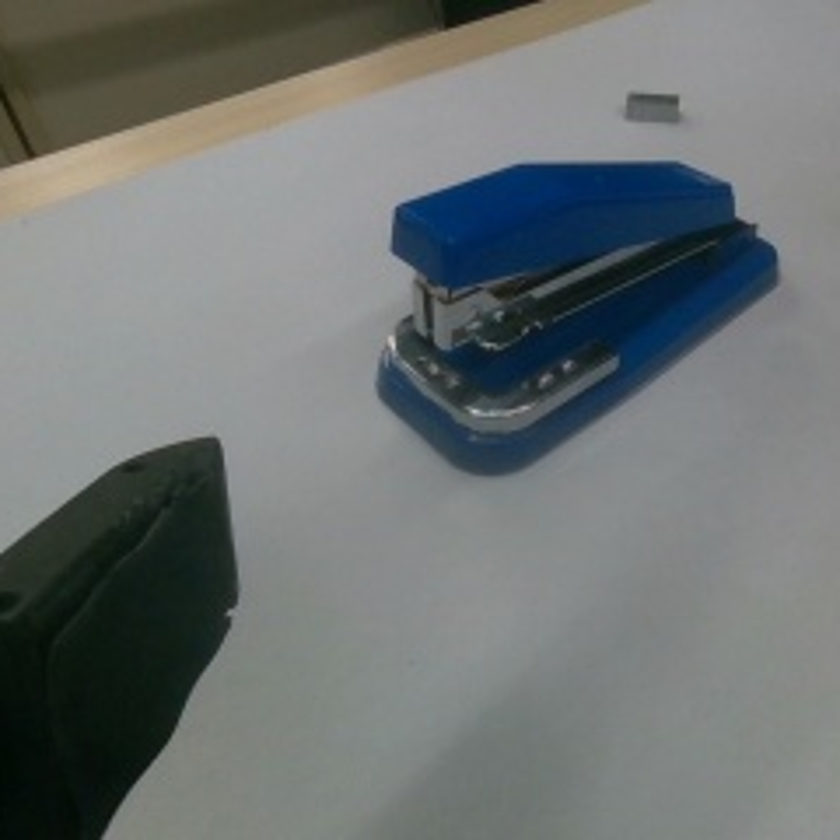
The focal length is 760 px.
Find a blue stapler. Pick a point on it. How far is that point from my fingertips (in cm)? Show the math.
Where the fingertips would meet: at (562, 470), depth ≈ 11.4 cm
Blue stapler: at (586, 264), depth ≈ 20.9 cm
Forward = object depth - fingertip depth = 20.9 - 11.4 = 9.5 cm
Right of the fingertips ≈ 1.5 cm
Down from the fingertips ≈ -5.0 cm
Distance = √(forward² + right² + down²) = √(9.5² + 1.5² + (-5.0)²) = 10.8 cm
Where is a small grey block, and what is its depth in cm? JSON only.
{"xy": [649, 106], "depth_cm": 34.1}
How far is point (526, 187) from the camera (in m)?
0.19
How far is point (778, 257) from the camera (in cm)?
25.0
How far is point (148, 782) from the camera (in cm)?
14.5
